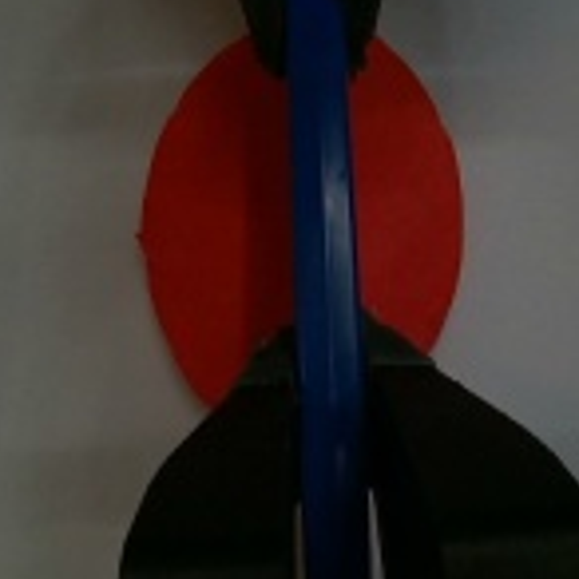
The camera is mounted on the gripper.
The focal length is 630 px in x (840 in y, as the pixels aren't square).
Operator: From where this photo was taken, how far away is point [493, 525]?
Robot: 0.07 m or so.
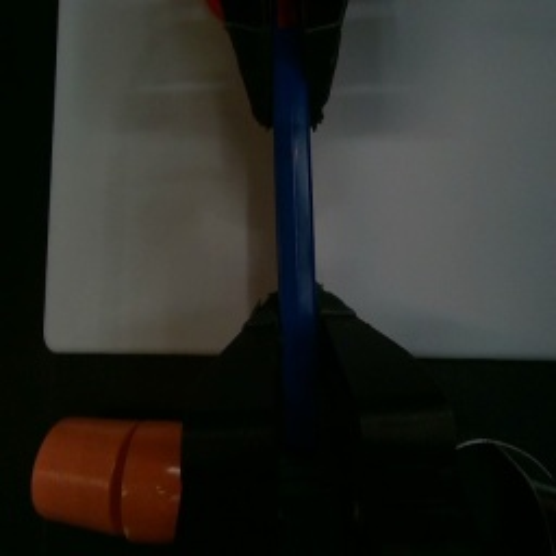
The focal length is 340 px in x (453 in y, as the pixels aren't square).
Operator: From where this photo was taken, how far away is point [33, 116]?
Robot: 0.18 m or so.
